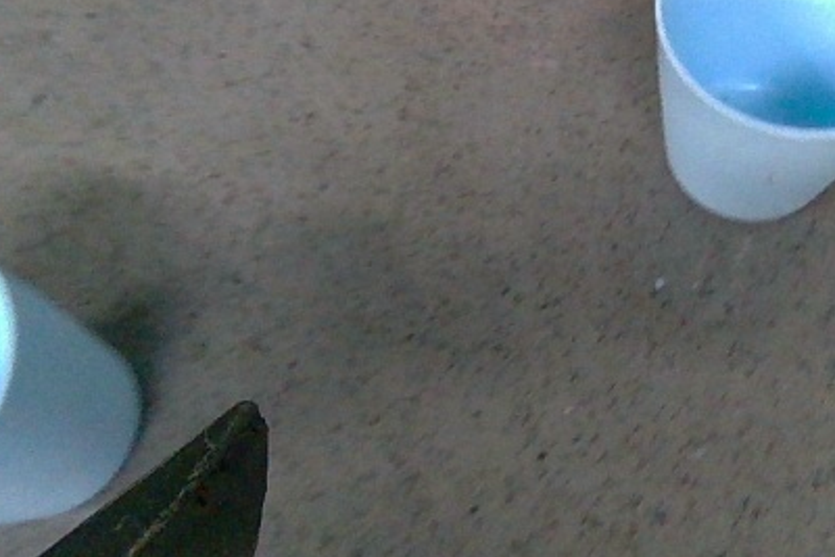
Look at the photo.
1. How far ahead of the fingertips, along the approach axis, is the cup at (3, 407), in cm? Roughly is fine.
7
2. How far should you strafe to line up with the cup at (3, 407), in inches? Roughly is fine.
left by 5
